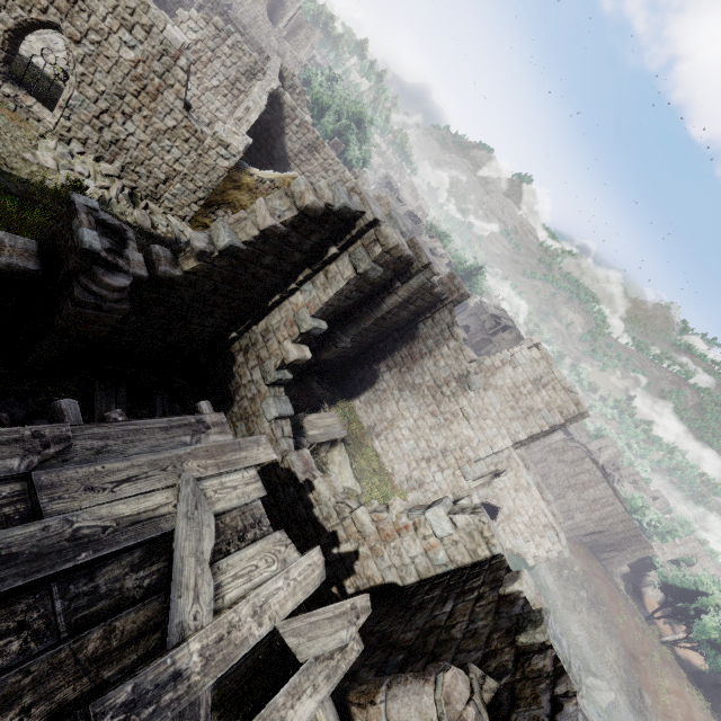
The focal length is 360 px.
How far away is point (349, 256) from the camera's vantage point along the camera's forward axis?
10.1 metres

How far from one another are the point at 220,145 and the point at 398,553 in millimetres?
16036

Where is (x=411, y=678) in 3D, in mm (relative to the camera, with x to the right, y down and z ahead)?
(560, 3476, 3938)

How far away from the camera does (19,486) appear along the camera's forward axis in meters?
2.65

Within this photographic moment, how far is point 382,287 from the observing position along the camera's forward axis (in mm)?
14047

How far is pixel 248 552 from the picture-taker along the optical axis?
12.1 feet

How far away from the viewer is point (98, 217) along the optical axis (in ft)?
24.1

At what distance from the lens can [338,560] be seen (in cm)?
973

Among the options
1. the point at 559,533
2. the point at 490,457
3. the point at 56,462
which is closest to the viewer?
the point at 56,462

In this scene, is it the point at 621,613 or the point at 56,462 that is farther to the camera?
the point at 621,613

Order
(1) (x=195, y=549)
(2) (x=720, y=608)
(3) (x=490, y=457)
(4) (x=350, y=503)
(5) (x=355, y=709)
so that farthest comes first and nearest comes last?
1. (2) (x=720, y=608)
2. (3) (x=490, y=457)
3. (4) (x=350, y=503)
4. (5) (x=355, y=709)
5. (1) (x=195, y=549)

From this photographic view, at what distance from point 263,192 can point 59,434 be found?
15.6 meters

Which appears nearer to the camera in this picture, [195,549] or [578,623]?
[195,549]

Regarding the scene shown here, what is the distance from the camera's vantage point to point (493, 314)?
77000mm

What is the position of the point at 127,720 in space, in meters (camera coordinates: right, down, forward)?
(-1.48, 2.29, 2.29)

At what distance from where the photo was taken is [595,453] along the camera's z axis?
74312 millimetres

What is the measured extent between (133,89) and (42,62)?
8.18m

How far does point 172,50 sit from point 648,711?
58.1m

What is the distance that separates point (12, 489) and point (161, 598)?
1.38m

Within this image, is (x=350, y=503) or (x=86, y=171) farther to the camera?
(x=86, y=171)

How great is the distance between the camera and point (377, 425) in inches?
768

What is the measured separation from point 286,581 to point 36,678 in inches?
80.6

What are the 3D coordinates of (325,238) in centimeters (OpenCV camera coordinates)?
(-97, -335, 987)
